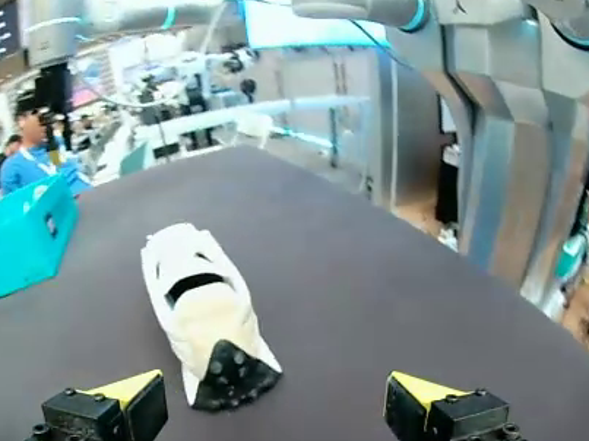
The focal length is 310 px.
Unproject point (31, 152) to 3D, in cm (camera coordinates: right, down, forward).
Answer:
(-127.1, -39.0, 108.7)

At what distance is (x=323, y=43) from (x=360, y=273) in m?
1.494

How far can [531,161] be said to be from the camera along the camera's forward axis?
51.5 centimetres

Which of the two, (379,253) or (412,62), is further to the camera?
(412,62)

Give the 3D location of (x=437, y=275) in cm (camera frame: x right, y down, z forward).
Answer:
(20.3, 7.2, 39.9)

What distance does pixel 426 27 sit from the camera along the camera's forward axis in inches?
21.73

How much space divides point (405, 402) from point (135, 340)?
13.29 inches

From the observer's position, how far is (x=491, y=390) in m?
0.226

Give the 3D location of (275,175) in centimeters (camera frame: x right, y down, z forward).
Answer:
(-4.9, -11.8, 81.4)

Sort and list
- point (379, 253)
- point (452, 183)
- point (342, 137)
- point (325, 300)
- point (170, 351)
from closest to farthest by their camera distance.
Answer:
1. point (170, 351)
2. point (325, 300)
3. point (379, 253)
4. point (452, 183)
5. point (342, 137)

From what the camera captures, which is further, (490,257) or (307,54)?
(307,54)

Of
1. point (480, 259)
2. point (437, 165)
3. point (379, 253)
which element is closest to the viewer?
point (379, 253)

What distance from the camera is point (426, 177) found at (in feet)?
7.472

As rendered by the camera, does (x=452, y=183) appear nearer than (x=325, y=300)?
No

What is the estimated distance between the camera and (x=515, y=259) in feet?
2.045

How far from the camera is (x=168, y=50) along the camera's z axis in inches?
207.03

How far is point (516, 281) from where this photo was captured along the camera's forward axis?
64.4cm

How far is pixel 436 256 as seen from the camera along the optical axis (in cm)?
44.0

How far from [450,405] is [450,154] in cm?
212.5

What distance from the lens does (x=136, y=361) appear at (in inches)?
11.39

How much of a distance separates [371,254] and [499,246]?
412mm

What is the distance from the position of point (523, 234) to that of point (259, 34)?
148.0 cm

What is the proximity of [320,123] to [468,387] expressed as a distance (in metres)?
4.063
